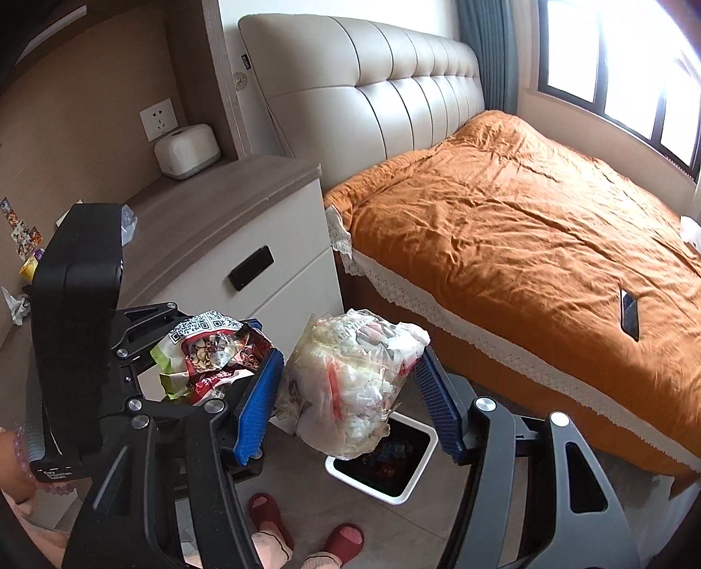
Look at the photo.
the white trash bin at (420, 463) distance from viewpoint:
49.5 cm
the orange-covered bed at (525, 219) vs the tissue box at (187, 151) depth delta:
27.7 cm
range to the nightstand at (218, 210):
31.9 cm
